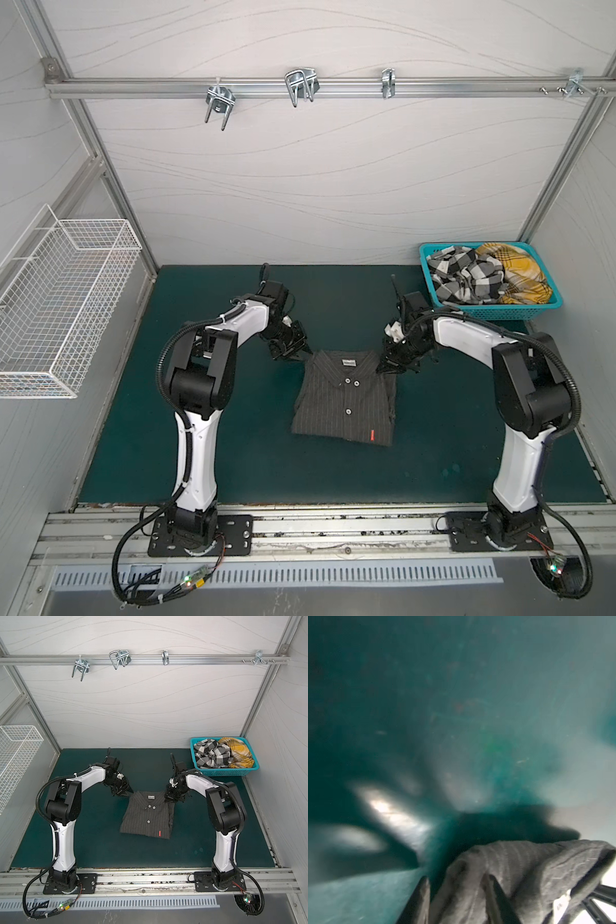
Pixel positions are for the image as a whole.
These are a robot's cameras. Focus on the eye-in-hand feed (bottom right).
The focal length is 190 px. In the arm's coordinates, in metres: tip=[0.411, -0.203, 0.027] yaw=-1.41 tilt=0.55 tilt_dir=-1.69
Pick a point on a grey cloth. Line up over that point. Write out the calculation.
Grey cloth: at (527, 860)
Spot straight below the gripper: (454, 889)
Gap right in the image ~ 0.053 m
Gap up in the image ~ -0.014 m (measured parallel to the ground, though from here the point appears above the landing spot)
Image right, in the arm's axes = (cos(yaw), sin(yaw)) = (cos(-1.41), sin(-1.41)) = (0.160, -0.987)
Image up, in the arm's axes = (-sin(yaw), cos(yaw)) = (0.987, 0.160)
Move = gap right * image right + gap up * image up = 0.053 * (0.160, -0.987) + (-0.014) * (0.987, 0.160) = (-0.005, -0.055) m
Goal = tip + move = (0.411, -0.203) + (-0.005, -0.055) = (0.406, -0.258) m
Length of the move = sqrt((-0.005)**2 + (-0.055)**2) = 0.055 m
Lined up before moving (within 0.02 m)? 0.055 >= 0.02, so no
